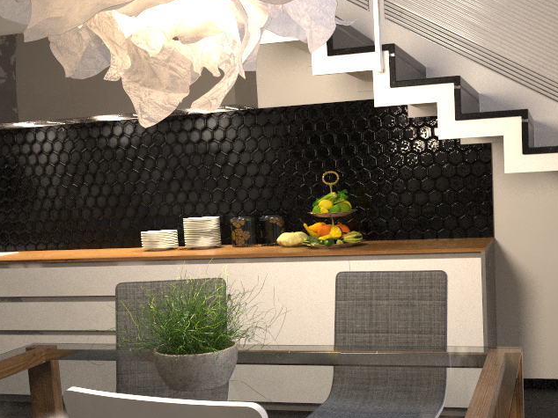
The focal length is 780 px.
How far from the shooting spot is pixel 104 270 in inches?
179

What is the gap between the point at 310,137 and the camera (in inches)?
185

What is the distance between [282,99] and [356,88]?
46cm

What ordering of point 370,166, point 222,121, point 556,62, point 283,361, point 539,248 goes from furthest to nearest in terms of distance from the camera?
1. point 222,121
2. point 370,166
3. point 539,248
4. point 556,62
5. point 283,361

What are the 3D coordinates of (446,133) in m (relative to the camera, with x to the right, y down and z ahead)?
(0.77, -0.35, 3.57)

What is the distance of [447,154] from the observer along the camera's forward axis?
443 cm

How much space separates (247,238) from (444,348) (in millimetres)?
2399

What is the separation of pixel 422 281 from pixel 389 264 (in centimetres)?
116

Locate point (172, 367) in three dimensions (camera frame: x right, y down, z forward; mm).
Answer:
(-288, 428, 2102)

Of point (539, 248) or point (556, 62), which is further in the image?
point (539, 248)

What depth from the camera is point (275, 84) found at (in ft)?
15.7

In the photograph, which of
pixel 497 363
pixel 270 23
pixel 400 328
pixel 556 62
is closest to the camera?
pixel 497 363

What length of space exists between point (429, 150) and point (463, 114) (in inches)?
37.1

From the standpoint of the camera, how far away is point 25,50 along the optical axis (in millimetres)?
4930

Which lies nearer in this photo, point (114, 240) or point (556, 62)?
point (556, 62)

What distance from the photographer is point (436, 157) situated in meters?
4.46

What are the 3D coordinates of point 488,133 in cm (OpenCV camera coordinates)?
(95, -34, 350)

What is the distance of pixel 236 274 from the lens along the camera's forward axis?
4.27 metres

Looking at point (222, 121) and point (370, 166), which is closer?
point (370, 166)

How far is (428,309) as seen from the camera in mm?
2788

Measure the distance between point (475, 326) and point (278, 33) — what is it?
198 centimetres

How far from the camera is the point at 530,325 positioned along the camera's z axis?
434cm

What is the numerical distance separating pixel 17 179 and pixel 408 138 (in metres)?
2.68
